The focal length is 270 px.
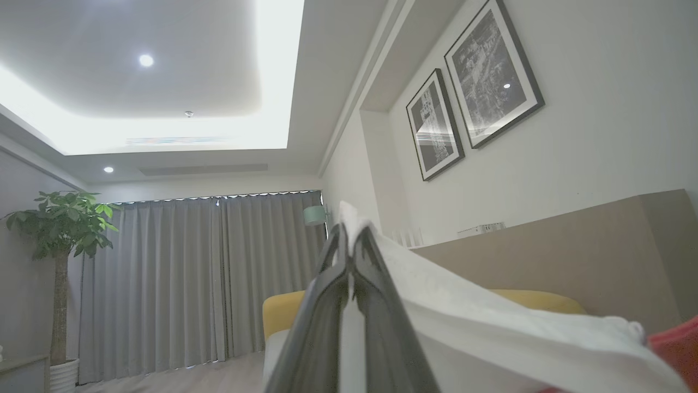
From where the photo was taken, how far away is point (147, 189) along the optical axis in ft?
11.54

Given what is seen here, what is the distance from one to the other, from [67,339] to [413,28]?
14.354 ft

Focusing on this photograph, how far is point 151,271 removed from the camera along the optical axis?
3.28 meters

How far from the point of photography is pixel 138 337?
10.014 ft

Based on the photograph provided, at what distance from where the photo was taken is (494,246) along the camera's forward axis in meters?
1.07

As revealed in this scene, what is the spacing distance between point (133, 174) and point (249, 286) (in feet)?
6.80

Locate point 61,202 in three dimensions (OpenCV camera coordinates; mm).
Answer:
(-2807, -53, 2473)

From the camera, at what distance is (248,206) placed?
12.581ft

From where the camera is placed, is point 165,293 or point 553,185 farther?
point 165,293

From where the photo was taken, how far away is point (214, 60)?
205.9 cm

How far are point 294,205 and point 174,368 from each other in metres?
2.50

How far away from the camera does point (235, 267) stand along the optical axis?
357.2 cm

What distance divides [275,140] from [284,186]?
40.99 inches

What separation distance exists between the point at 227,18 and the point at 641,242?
92.03 inches

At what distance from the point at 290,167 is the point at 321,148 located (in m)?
0.65

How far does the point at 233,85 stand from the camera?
7.658 feet

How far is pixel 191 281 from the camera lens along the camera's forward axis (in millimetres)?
3368

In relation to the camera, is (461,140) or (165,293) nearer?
(461,140)

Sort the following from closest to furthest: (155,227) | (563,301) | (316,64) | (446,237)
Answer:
(563,301) < (446,237) < (316,64) < (155,227)

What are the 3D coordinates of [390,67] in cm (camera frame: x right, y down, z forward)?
(30.1, -101.9, 192.1)

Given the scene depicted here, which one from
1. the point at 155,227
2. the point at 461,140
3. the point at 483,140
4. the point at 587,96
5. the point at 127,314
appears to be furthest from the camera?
the point at 155,227

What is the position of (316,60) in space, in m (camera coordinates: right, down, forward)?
(-0.259, -1.173, 2.097)

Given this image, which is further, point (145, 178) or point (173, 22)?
point (145, 178)
